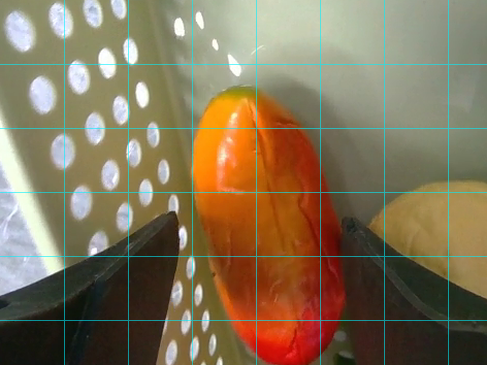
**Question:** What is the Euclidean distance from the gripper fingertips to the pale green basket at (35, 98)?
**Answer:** roughly 7.7 cm

